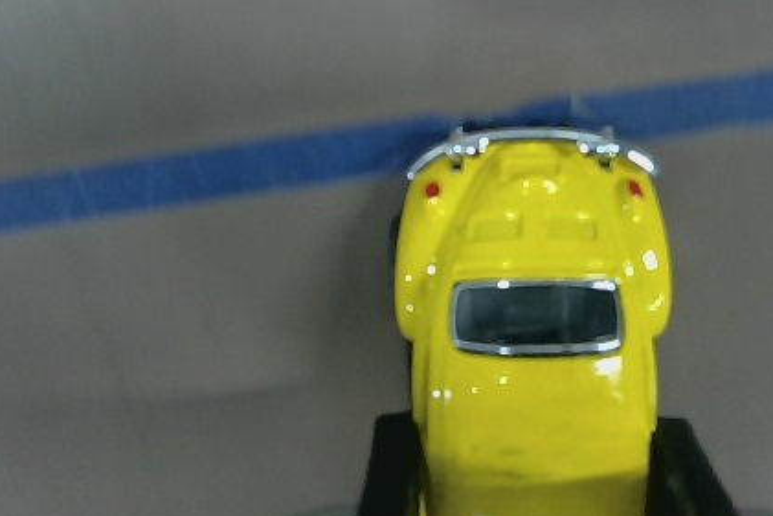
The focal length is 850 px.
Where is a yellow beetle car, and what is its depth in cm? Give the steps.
Position in the image: (535, 261)
Endpoints: (412, 363), (654, 363)
Size in pixels = 654 - 412 = 242 px
Physical size ≈ 4.0 cm
Distance from the camera = focal length * physical size / size in pixels = 850 * 4.0 / 242 = 14.0 cm
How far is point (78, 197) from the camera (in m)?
0.163
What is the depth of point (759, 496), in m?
0.188
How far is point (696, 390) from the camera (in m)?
0.179
